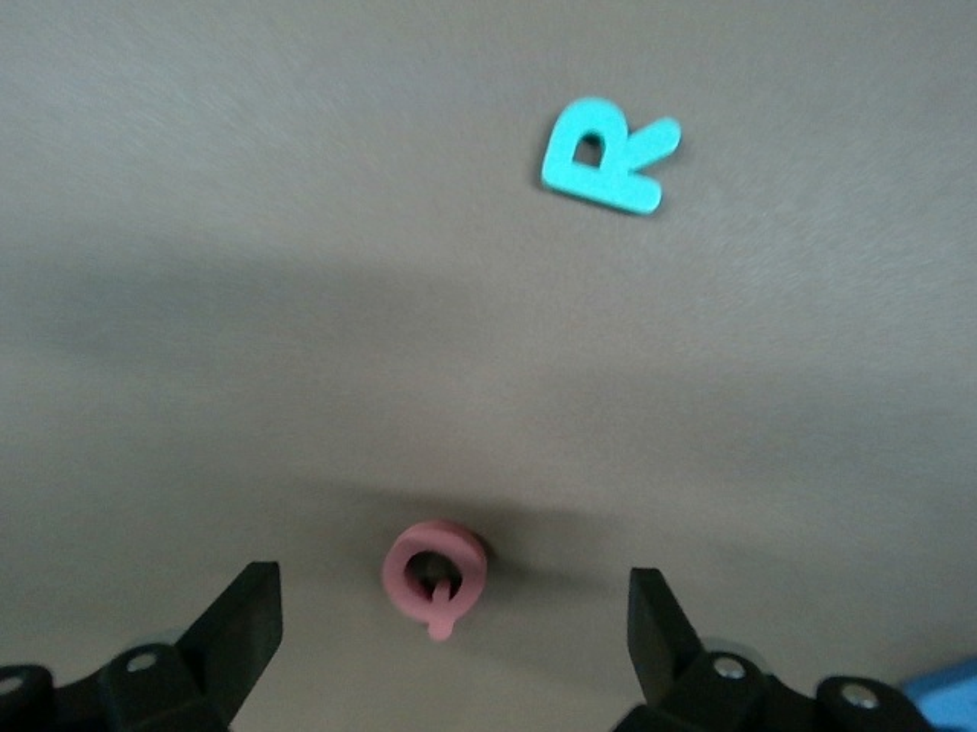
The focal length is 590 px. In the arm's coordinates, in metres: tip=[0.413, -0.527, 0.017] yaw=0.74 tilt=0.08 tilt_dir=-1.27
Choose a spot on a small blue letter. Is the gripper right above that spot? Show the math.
Small blue letter: at (612, 183)
Spot straight below the gripper: (461, 566)
Gap right in the image ≈ 0.044 m
Gap up in the image ≈ 0.112 m
Image right, in the arm's axes = (cos(yaw), sin(yaw)) = (cos(0.74), sin(0.74)) = (0.738, 0.674)
Image up, in the arm's axes = (-sin(yaw), cos(yaw)) = (-0.674, 0.738)
Move = gap right × image right + gap up × image up = 0.044 × (0.738, 0.674) + 0.112 × (-0.674, 0.738) = (-0.043, 0.112) m
Goal = tip + move = (0.413, -0.527) + (-0.043, 0.112) = (0.370, -0.415) m
Length of the move = √((-0.043)² + 0.112²) = 0.120 m
Lined up (within 0.02 m)? 0.120 ≥ 0.02, so no
